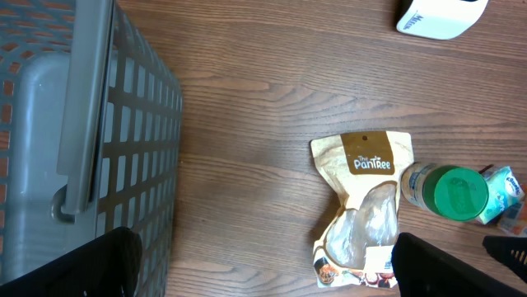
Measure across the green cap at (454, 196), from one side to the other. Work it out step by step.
True size: about 6.3 cm
Edges: (450, 218), (461, 167)
Apparent size = sqrt((461 - 450)^2 + (218 - 167)^2) = 52 px
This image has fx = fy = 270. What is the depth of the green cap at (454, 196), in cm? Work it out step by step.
Depth = focal length * true size / apparent size = 270 * 6.3 / 52 = 32.7 cm
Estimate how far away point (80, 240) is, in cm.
13.5
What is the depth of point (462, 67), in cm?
40.1
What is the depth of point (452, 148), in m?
0.40
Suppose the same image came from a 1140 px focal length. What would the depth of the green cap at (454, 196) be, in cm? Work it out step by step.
Depth = focal length * true size / apparent size = 1140 * 6.3 / 52 = 138.1 cm
